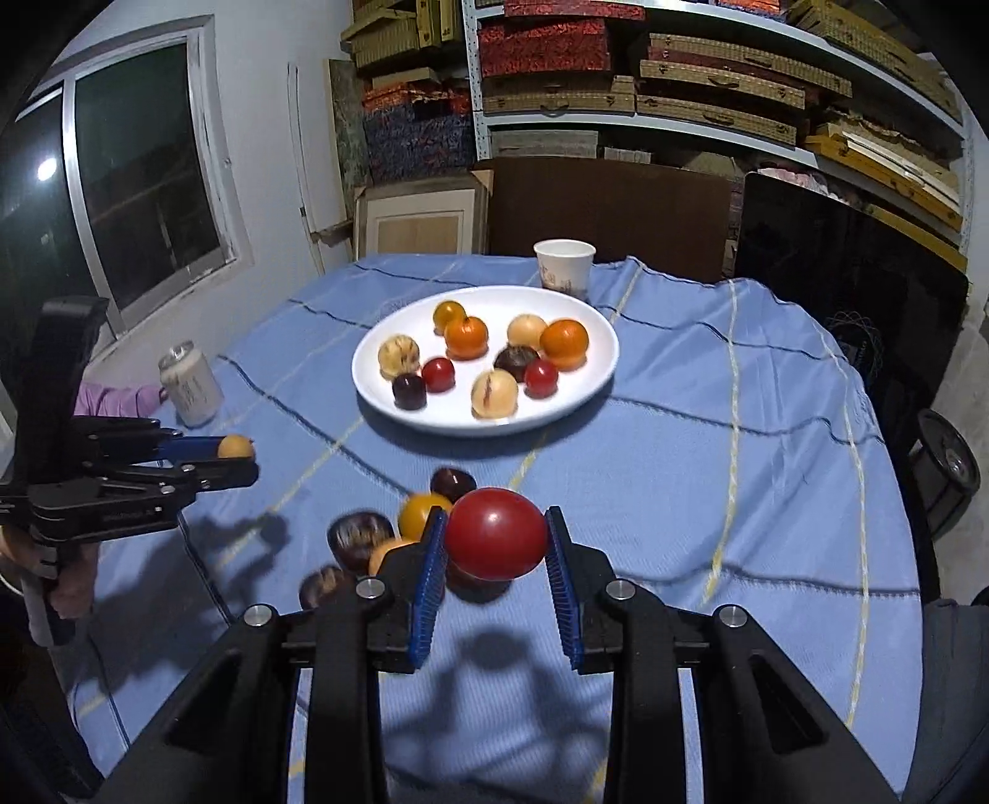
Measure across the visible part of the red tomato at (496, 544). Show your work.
Real size ≈ 2.9 cm
Edges: (496, 488), (496, 582)
Size in pixels = 582 - 488 = 94 px
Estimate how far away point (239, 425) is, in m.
0.349
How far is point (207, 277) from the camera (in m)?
1.031
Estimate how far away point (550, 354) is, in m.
0.350
